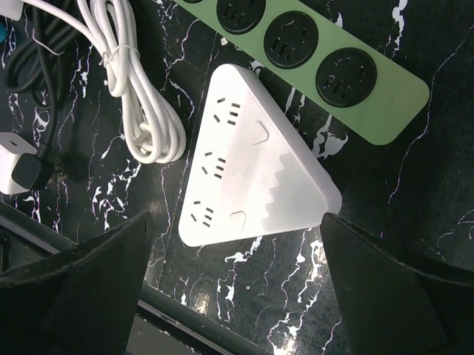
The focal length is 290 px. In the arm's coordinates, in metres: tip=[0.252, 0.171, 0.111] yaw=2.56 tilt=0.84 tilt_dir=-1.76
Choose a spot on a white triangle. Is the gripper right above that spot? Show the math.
White triangle: at (257, 183)
Going straight down, the gripper lands at: (269, 199)
Gap right in the picture: about -0.010 m
Gap up in the picture: about 0.011 m
Picture right, in the arm's axes = (cos(yaw), sin(yaw)) = (cos(2.56), sin(2.56)) = (-0.836, 0.549)
Picture up, in the arm's axes = (-sin(yaw), cos(yaw)) = (-0.549, -0.836)
Move = gap right * picture right + gap up * picture up = -0.010 * (-0.836, 0.549) + 0.011 * (-0.549, -0.836) = (0.002, -0.015) m
Goal = tip + move = (0.252, 0.171) + (0.002, -0.015) = (0.254, 0.156) m
Distance to move = sqrt(0.002^2 + (-0.015)^2) = 0.015 m
Lined up (within 0.02 m)? 0.015 < 0.02, so yes
